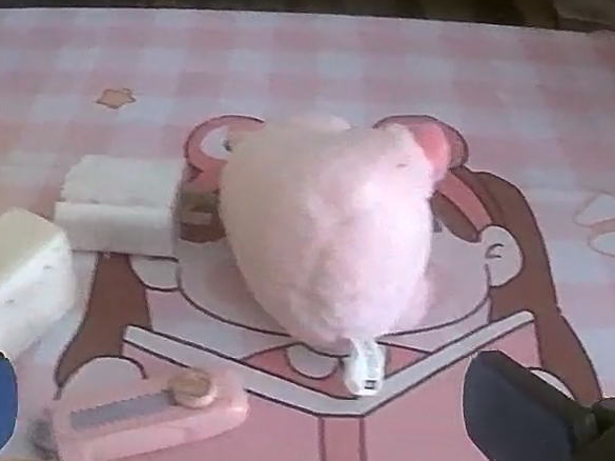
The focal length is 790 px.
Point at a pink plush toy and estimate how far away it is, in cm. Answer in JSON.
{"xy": [323, 202], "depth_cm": 25.2}
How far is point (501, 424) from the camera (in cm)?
11.5
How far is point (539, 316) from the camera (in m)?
0.298
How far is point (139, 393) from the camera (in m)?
0.263
